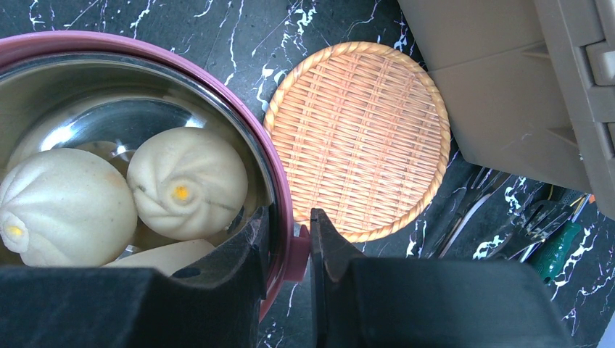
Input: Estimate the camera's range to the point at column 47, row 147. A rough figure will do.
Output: 0.15 metres.
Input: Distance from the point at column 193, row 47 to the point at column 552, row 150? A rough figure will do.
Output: 0.28 metres.
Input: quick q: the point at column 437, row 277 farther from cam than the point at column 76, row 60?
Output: Nope.
